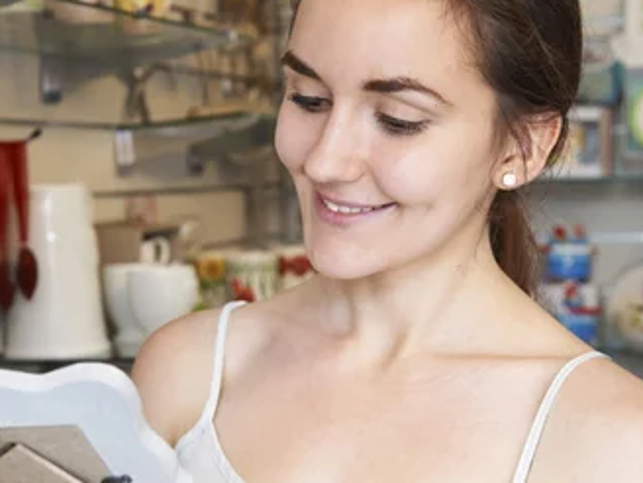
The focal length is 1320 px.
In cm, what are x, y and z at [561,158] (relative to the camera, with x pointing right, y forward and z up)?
(25, 140, 9)

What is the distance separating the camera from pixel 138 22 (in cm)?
219

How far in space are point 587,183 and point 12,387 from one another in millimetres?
2952

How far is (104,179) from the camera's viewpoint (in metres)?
2.63

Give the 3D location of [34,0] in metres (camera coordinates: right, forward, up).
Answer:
(-0.41, 1.90, 0.34)

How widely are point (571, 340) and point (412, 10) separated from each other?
353 mm

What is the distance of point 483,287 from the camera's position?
4.24 ft

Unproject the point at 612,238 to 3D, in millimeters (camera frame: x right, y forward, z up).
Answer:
(807, 3656, 8)

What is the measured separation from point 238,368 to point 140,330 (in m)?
0.89

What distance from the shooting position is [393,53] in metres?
1.13

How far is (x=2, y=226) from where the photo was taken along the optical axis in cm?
207

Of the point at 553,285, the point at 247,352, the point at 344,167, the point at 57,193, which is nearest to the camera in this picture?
the point at 344,167

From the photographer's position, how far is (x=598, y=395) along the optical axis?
1154 millimetres

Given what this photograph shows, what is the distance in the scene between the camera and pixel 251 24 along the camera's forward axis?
3.43m

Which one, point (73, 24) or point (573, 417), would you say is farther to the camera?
point (73, 24)

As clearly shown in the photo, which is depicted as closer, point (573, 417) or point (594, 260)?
point (573, 417)

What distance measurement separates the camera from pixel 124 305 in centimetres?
220

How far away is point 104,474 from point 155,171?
6.58ft

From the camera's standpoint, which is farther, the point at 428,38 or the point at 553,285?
the point at 553,285

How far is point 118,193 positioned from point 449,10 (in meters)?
1.61

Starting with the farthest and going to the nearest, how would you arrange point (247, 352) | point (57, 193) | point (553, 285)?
point (553, 285), point (57, 193), point (247, 352)

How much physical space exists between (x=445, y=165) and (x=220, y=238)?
2.18 meters

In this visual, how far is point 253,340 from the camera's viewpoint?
1.36 meters
